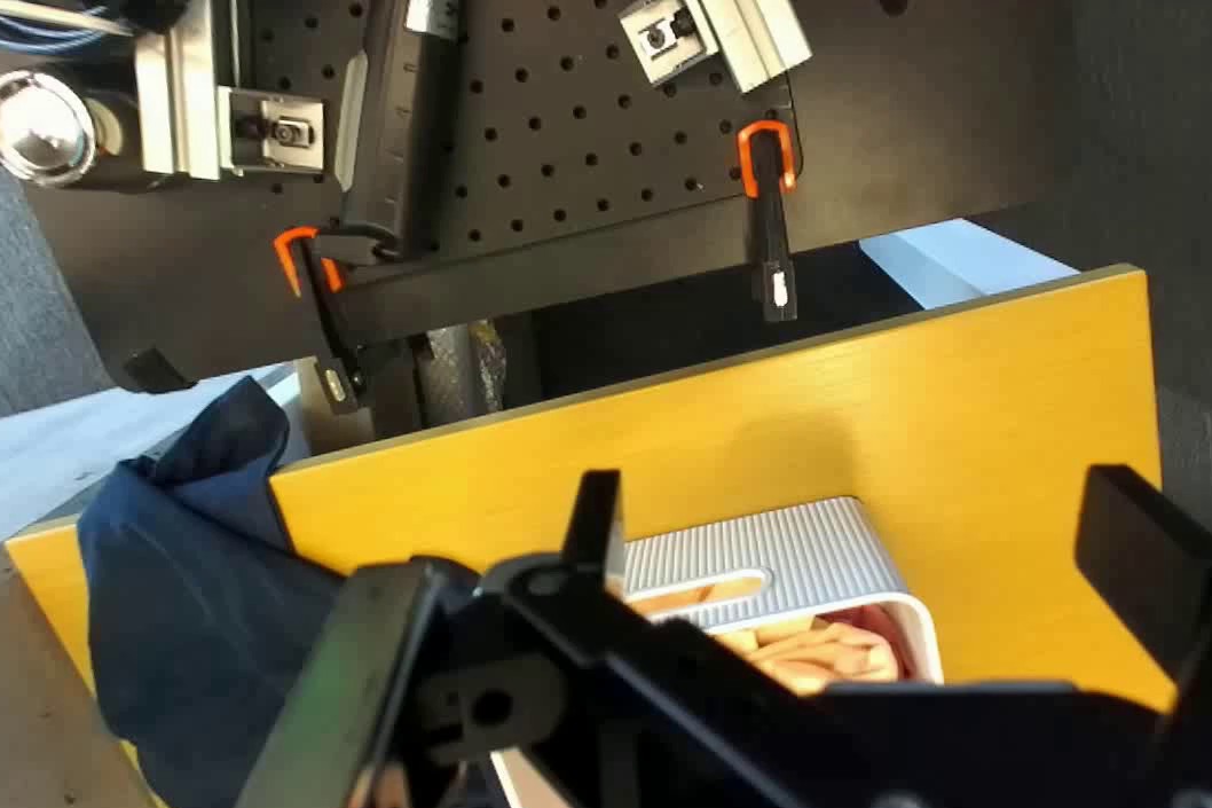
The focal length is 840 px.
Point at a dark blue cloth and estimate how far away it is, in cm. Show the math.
Location: (209, 603)
Edge pixels: (91, 647), (325, 569)
Apparent size = sqrt((325 - 91)**2 + (647 - 569)**2) = 247 px
True size ~ 20.1 cm
Depth = focal length * true size / apparent size = 840 * 20.1 / 247 = 68.4 cm
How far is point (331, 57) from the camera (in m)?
0.488
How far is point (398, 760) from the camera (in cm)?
8.4
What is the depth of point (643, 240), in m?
0.551
